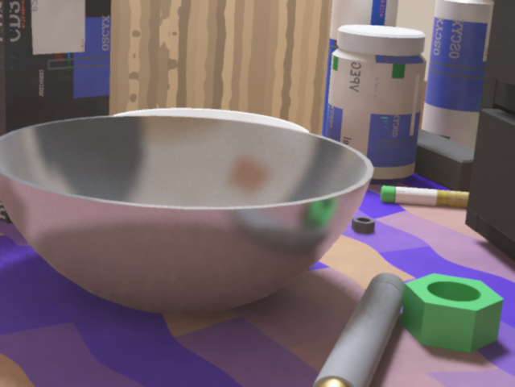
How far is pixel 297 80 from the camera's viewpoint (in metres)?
1.154

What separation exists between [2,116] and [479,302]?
283 millimetres

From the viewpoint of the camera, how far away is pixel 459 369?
15.01 inches

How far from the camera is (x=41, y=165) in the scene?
474mm

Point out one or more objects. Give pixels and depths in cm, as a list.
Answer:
- nut [451, 316]: 39.5 cm

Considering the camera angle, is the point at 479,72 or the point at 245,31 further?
the point at 245,31

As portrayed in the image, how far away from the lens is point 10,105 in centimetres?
51.0

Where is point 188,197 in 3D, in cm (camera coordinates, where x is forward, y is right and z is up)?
(51.6, -4.0, -0.3)

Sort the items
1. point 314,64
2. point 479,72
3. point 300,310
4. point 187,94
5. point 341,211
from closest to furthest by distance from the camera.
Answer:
point 341,211
point 300,310
point 479,72
point 187,94
point 314,64

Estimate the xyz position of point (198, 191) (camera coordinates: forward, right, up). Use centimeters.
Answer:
(51.8, -3.4, 0.1)

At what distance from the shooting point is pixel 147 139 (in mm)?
520

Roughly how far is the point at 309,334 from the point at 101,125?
7.19 inches

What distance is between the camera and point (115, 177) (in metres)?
0.508

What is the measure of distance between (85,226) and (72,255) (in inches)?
0.90

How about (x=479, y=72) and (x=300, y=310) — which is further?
(x=479, y=72)

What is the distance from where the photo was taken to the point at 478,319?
395 mm

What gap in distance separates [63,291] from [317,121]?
2.571 feet

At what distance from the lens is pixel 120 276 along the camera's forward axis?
376 mm
